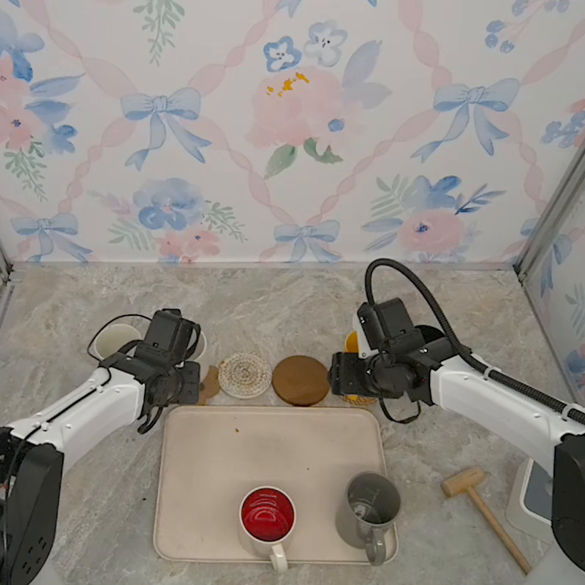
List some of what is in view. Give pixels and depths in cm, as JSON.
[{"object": "multicolour woven rope coaster", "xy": [243, 376], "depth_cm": 103.7}, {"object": "grey mug", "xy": [368, 503], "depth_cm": 87.4}, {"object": "beige serving tray", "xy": [313, 453], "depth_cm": 95.9}, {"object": "wooden mallet", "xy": [466, 480], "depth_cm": 90.1}, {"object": "red interior white mug", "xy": [268, 513], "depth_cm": 86.3}]
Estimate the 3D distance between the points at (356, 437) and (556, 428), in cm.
48.3
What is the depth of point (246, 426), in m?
0.978
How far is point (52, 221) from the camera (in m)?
1.173
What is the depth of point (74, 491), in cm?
90.4
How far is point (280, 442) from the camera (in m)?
0.962
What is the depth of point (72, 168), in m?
1.071
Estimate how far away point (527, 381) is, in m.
1.046
